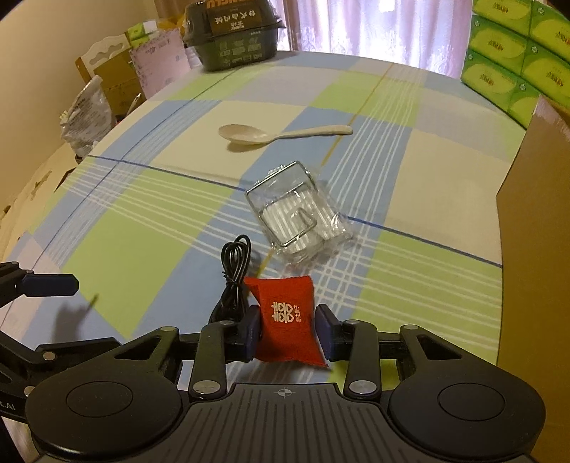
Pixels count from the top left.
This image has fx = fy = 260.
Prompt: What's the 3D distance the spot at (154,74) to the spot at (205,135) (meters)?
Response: approximately 0.978 m

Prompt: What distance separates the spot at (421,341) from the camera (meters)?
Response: approximately 0.078 m

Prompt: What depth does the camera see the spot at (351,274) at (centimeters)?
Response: approximately 19.3 cm

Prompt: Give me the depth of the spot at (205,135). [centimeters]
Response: approximately 32.6 cm

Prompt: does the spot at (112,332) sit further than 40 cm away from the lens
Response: no

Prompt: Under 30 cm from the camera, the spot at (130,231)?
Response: yes

